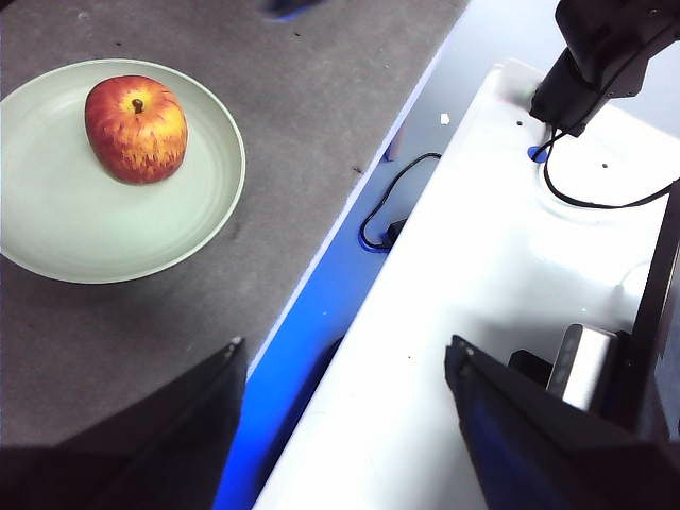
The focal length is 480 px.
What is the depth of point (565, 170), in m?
0.453
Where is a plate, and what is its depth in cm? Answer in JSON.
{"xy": [202, 202], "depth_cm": 38.4}
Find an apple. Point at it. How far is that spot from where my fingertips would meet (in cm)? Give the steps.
Where the fingertips would meet: at (347, 353), depth ≈ 13.3 cm
Apple: at (136, 128), depth ≈ 34.4 cm
Forward = object depth - fingertip depth = 34.4 - 13.3 = 21.1 cm
Right of the fingertips ≈ -15.0 cm
Down from the fingertips ≈ -11.8 cm
Distance = √(forward² + right² + down²) = √(21.1² + (-15.0)² + (-11.8)²) = 28.5 cm
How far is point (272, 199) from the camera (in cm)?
40.3
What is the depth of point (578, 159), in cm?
46.0
